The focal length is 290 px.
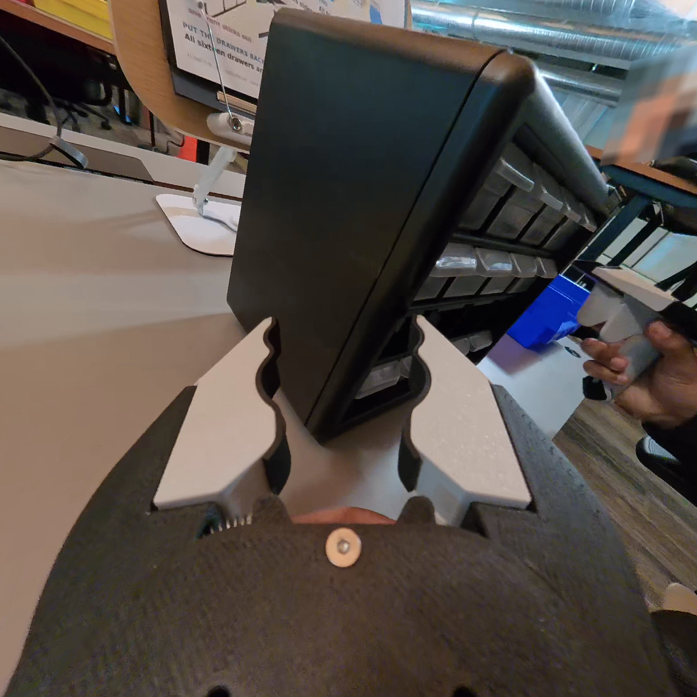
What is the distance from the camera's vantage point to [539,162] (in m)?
0.14

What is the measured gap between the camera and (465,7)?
14.965ft

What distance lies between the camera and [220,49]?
0.24 meters

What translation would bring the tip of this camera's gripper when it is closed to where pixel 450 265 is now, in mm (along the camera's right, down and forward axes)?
(53, -29, 1)

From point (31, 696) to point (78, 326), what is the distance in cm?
23.8

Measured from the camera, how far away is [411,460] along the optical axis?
7.3 cm

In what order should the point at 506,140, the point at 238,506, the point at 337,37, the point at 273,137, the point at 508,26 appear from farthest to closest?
the point at 508,26
the point at 273,137
the point at 337,37
the point at 506,140
the point at 238,506

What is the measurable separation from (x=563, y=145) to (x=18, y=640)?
11.57 inches

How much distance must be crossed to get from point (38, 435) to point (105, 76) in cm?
201.3

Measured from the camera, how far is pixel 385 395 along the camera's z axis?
0.24 meters

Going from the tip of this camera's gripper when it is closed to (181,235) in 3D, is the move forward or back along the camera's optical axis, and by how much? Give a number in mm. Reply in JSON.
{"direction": "forward", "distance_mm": 200}

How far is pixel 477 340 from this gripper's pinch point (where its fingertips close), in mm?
198

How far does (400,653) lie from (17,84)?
2.50m

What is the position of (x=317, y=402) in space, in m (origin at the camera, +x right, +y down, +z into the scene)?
(-0.020, 0.035, 0.190)

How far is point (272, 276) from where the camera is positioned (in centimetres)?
20.4

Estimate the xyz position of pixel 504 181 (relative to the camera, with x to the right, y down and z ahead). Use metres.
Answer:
(0.075, -0.080, 0.140)

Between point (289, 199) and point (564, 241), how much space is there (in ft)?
0.81

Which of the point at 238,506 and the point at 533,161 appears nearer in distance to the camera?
the point at 238,506

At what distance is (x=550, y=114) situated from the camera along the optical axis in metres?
0.11

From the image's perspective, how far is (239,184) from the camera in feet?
1.95

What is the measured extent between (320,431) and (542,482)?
149mm

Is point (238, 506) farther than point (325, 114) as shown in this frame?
No

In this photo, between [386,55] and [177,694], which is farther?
[386,55]

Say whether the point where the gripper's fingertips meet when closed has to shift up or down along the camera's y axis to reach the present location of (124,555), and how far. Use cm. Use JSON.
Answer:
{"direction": "down", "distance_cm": 5.1}

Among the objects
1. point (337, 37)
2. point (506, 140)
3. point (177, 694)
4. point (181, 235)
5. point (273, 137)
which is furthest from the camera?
point (181, 235)

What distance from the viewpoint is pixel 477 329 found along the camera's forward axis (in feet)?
0.97

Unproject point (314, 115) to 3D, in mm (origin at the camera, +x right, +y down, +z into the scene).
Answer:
(-17, -118, 148)
